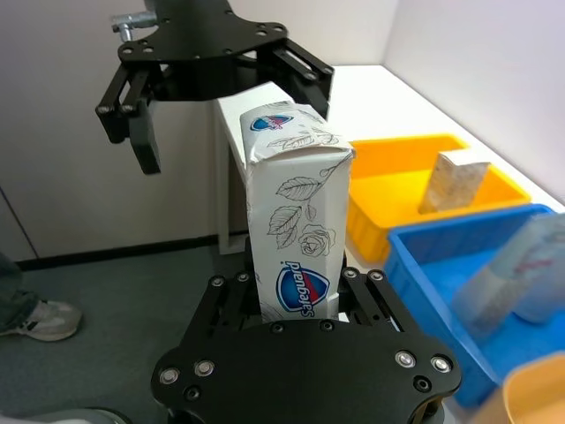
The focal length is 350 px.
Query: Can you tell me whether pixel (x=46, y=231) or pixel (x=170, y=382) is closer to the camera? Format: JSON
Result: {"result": "pixel (x=170, y=382)"}
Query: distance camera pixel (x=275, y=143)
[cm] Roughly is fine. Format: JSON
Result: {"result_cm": 12}
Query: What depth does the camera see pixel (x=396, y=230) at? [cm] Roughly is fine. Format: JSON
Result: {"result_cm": 40}
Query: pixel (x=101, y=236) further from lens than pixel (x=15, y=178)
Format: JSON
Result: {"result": true}
